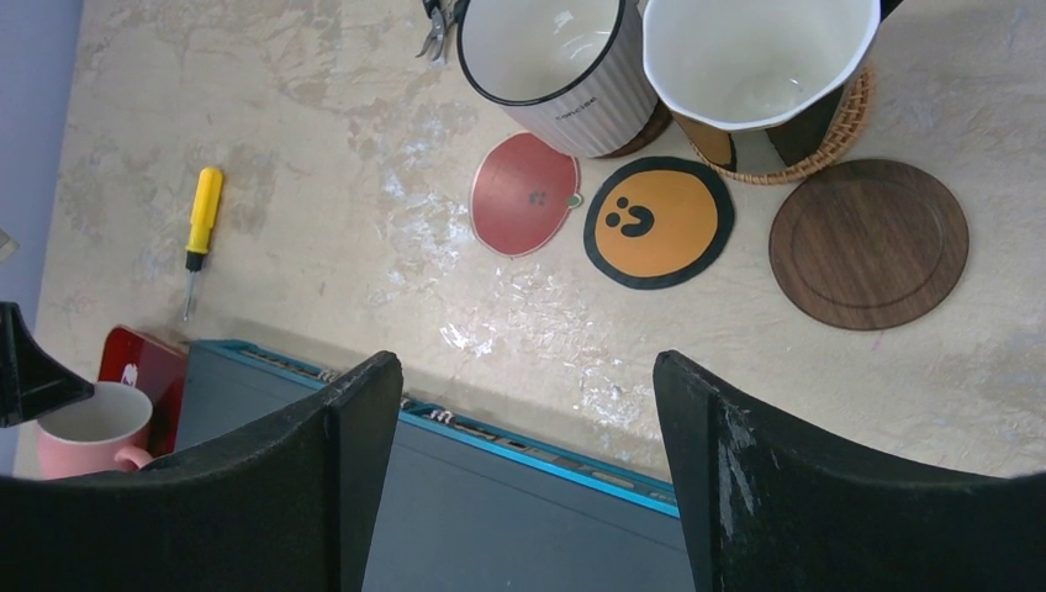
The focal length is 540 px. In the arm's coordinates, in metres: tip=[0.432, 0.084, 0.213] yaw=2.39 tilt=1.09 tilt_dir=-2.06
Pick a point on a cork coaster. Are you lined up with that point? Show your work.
Cork coaster: pixel (793, 175)
Spot straight below the gripper: (676, 368)
Error right in the image: about 0.070 m
Error up in the image: about 0.105 m
Image right, in the arm's axes = (cos(yaw), sin(yaw)) = (cos(2.39), sin(2.39)) = (-0.731, 0.683)
Image up, in the arm's axes = (-sin(yaw), cos(yaw)) = (-0.683, -0.731)
Move = error right * image right + error up * image up = 0.070 * (-0.731, 0.683) + 0.105 * (-0.683, -0.731) = (-0.123, -0.029) m
New position = tip + move = (0.432, 0.084) + (-0.123, -0.029) = (0.309, 0.055) m
Length of the move = sqrt((-0.123)^2 + (-0.029)^2) = 0.126 m
Lined up (within 0.02 m)? 0.126 >= 0.02, so no
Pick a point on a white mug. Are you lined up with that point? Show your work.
White mug: pixel (550, 52)
Spot straight below the gripper: (676, 368)
Error right in the image: about -0.047 m
Error up in the image: about 0.175 m
Image right, in the arm's axes = (cos(yaw), sin(yaw)) = (cos(2.39), sin(2.39)) = (-0.731, 0.683)
Image up, in the arm's axes = (-sin(yaw), cos(yaw)) = (-0.683, -0.731)
Move = error right * image right + error up * image up = -0.047 * (-0.731, 0.683) + 0.175 * (-0.683, -0.731) = (-0.085, -0.160) m
New position = tip + move = (0.432, 0.084) + (-0.085, -0.160) = (0.347, -0.076) m
Length of the move = sqrt((-0.085)^2 + (-0.160)^2) = 0.181 m
Lined up (within 0.02 m)? 0.181 >= 0.02, so no
